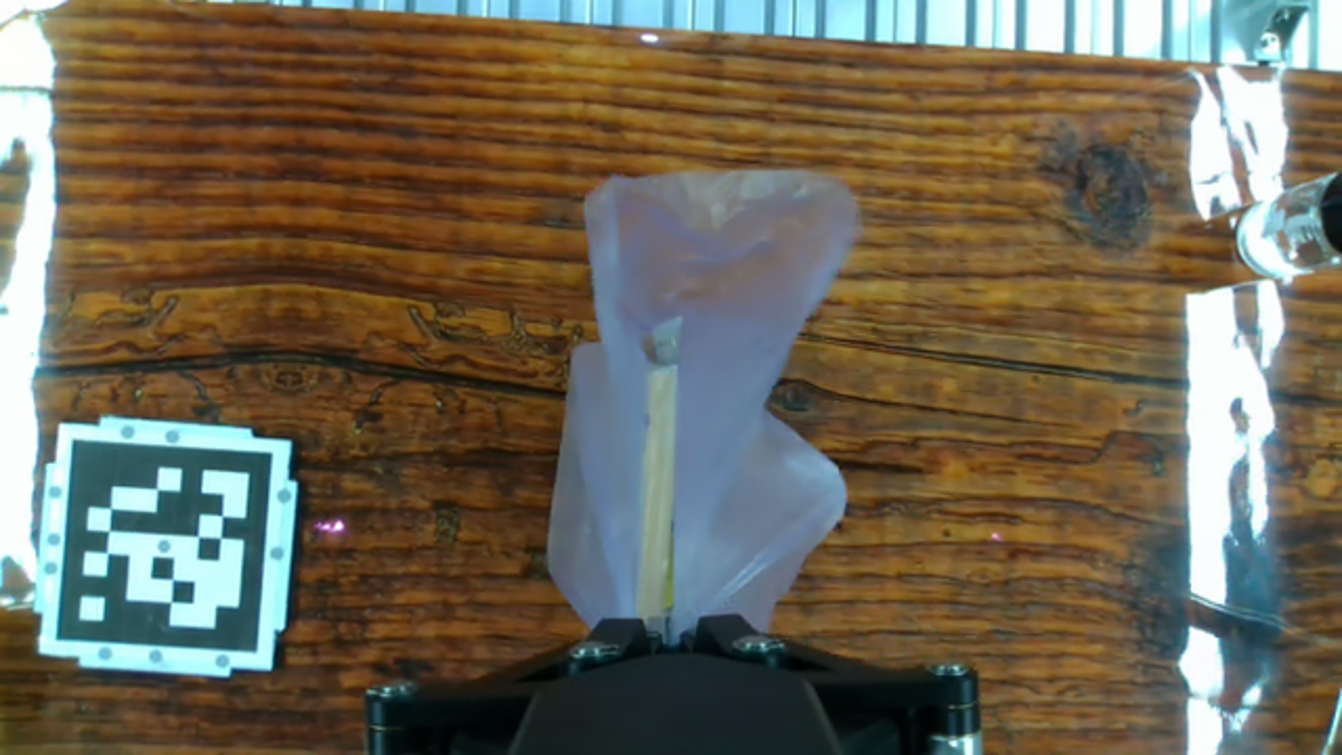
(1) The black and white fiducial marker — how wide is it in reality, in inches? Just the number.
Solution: 7.0
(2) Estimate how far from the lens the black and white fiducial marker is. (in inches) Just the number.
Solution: 27.3
